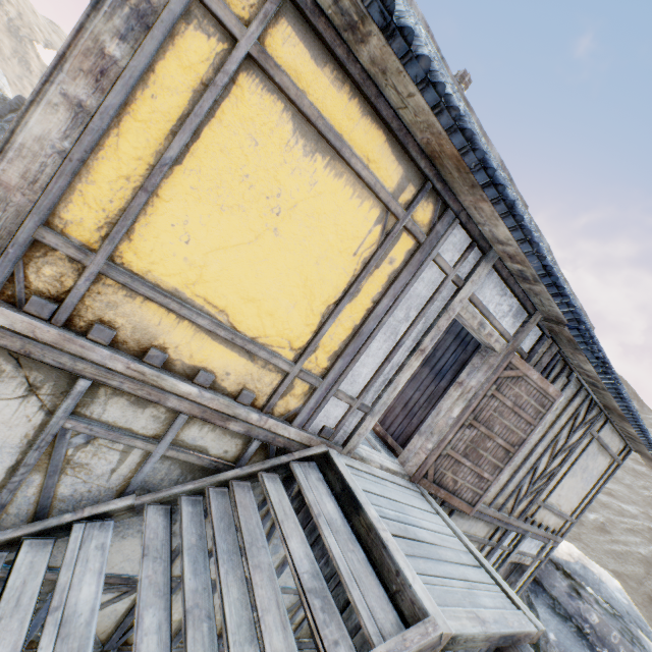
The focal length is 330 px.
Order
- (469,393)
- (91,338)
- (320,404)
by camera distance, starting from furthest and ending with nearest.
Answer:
(469,393), (320,404), (91,338)

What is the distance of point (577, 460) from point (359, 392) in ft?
19.7

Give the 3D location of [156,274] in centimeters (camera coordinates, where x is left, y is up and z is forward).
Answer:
(125, 38, 240)

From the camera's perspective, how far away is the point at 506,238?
3127 millimetres

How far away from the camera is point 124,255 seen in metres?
2.28

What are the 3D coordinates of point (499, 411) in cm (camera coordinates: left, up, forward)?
(-238, -117, 447)

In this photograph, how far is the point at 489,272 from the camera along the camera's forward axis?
3816 mm

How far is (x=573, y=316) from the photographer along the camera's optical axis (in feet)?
12.3

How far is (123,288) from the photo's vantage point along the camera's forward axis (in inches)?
92.4

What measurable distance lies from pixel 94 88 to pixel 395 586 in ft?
12.4

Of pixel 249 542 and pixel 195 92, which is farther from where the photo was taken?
pixel 249 542

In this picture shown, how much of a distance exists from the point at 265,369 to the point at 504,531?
6.49 metres

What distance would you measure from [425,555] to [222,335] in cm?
260

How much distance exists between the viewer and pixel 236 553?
249 cm

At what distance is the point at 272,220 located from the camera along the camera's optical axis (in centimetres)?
261

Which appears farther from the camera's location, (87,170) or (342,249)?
(342,249)

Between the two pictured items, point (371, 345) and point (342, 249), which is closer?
point (342, 249)

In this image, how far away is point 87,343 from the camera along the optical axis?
2.32 meters

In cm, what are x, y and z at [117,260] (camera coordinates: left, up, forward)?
(145, 46, 227)

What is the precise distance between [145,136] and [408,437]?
17.5 ft

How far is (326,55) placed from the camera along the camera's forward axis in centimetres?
237

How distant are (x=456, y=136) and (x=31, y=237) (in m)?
2.92

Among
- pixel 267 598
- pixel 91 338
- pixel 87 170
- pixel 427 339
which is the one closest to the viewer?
pixel 87 170
